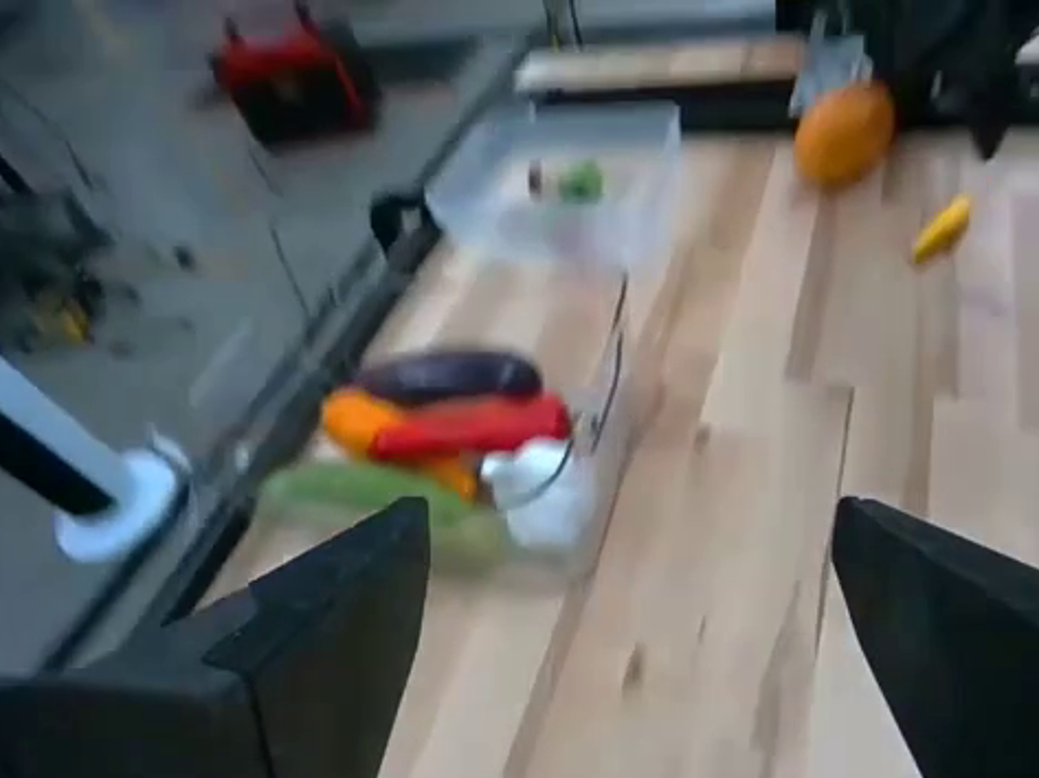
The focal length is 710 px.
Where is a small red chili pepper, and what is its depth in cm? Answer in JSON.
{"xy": [488, 425], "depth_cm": 42.0}
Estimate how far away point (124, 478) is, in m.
1.713
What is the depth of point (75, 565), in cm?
170.6
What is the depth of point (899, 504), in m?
0.380
